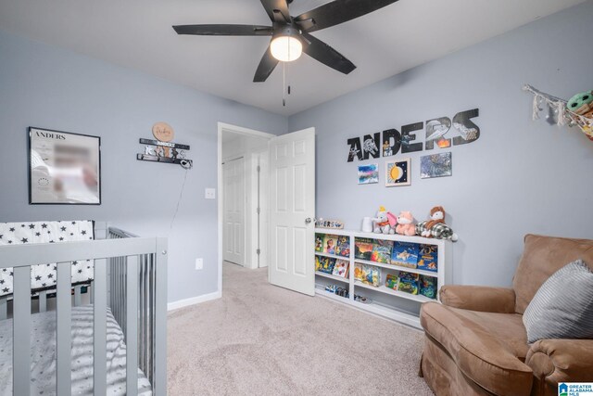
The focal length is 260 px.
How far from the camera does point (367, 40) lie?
205 cm

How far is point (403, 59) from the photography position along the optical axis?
7.73 feet

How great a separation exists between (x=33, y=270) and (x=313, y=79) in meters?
2.75

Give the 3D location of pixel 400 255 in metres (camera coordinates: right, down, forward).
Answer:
(1.00, 0.55, 2.47)

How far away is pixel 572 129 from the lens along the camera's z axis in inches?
68.5

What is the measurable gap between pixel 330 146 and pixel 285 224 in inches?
45.7

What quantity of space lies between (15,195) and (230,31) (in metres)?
2.02

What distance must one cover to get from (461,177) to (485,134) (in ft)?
1.24

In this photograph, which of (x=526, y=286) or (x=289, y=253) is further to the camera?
(x=289, y=253)

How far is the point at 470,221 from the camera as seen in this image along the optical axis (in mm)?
2146

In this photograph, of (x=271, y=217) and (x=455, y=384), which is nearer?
(x=455, y=384)

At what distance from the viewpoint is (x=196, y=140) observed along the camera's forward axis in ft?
9.67

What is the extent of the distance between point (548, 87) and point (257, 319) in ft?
9.69

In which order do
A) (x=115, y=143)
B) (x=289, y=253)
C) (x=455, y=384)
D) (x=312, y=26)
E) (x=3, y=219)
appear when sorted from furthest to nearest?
(x=289, y=253) → (x=115, y=143) → (x=3, y=219) → (x=312, y=26) → (x=455, y=384)

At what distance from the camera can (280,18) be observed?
142cm

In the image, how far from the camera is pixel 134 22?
1854mm

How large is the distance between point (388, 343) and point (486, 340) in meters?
1.05

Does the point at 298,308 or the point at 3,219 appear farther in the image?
the point at 298,308

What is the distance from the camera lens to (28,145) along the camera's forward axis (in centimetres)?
200

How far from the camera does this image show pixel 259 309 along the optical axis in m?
2.68

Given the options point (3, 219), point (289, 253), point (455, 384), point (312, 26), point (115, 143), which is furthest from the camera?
point (289, 253)

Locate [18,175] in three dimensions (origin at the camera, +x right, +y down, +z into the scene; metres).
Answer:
(-2.11, -0.17, 1.96)

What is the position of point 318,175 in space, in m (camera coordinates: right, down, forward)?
(0.29, -0.30, 3.44)
